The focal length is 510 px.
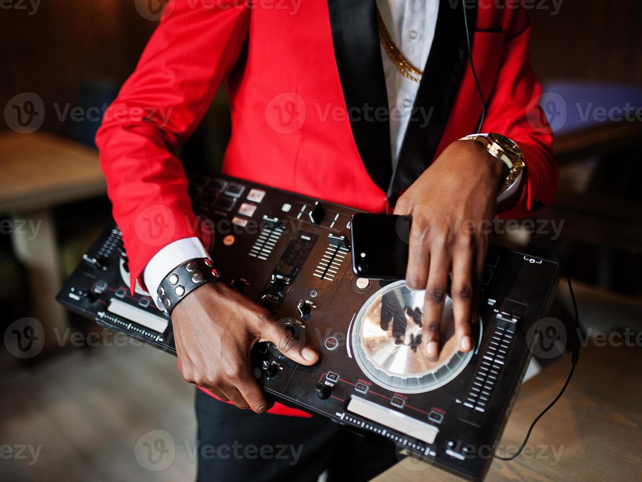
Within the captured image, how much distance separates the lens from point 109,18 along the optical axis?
3903 mm

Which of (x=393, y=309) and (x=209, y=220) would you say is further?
(x=209, y=220)

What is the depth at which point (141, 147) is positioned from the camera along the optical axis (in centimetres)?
73

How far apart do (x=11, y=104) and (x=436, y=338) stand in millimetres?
3788

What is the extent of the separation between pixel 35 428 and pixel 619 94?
3.89 metres

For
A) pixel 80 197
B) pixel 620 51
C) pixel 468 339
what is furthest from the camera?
pixel 620 51

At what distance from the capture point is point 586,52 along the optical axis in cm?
408

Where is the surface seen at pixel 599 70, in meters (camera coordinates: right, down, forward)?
(2.23, -1.36, 4.06)

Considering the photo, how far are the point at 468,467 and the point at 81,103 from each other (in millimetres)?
2969

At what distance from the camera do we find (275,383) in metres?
0.62

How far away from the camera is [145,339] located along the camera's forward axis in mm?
714

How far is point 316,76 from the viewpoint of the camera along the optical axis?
2.51ft

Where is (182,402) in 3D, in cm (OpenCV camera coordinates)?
(-55, 64, 200)

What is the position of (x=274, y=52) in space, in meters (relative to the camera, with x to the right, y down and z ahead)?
(-0.07, -0.29, 0.78)

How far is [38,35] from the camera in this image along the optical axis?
11.4ft

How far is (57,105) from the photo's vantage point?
3.63 metres

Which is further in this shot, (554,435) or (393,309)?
(554,435)

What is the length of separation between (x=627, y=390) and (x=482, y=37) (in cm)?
66

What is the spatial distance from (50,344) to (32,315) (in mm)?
161

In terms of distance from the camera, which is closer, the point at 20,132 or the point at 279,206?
the point at 279,206

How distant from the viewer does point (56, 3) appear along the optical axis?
3.52 metres

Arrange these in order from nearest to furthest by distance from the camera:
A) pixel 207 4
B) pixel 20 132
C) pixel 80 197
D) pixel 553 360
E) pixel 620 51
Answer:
pixel 207 4 → pixel 553 360 → pixel 80 197 → pixel 20 132 → pixel 620 51

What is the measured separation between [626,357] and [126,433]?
162cm
